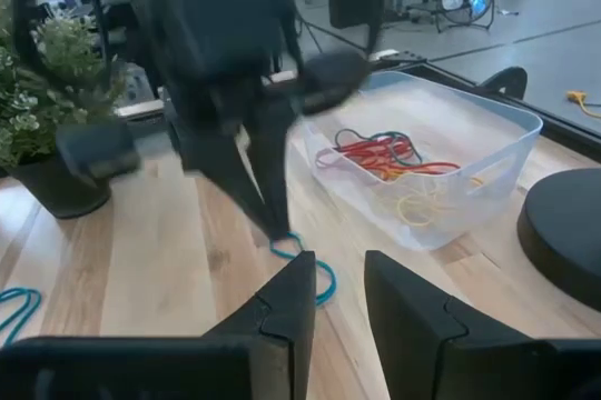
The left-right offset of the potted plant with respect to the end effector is 24 cm to the left.
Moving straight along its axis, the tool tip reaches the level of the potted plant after 19 cm.
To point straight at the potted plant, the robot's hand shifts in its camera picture up.
